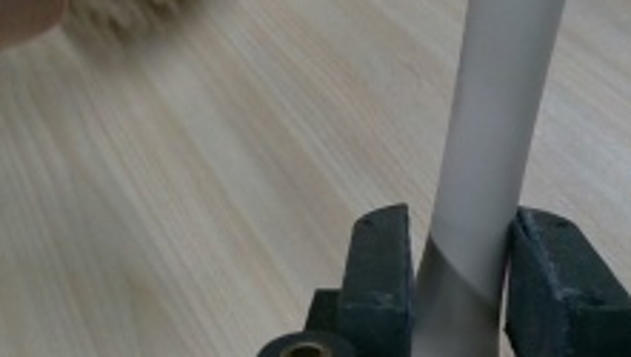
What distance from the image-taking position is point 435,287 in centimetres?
10.2

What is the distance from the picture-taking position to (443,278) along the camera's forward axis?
0.100m

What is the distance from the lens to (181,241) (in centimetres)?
19.8

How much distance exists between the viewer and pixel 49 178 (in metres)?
0.225

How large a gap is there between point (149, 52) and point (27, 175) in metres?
0.060

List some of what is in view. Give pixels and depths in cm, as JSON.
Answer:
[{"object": "handle", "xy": [532, 49], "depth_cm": 8.3}]

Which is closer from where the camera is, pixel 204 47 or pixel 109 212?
pixel 109 212

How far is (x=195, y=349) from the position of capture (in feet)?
0.585

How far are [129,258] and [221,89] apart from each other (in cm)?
6.5

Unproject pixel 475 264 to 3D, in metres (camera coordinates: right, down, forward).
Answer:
(0.026, 0.014, 0.097)

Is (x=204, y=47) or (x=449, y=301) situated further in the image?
(x=204, y=47)

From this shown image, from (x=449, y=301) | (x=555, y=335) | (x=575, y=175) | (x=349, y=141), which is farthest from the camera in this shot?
(x=349, y=141)

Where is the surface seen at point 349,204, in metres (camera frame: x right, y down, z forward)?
(0.011, 0.008, 0.186)

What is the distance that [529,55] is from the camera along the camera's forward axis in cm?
8.3

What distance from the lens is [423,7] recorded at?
0.216 m

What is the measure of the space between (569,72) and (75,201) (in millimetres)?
165

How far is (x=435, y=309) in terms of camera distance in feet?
0.334
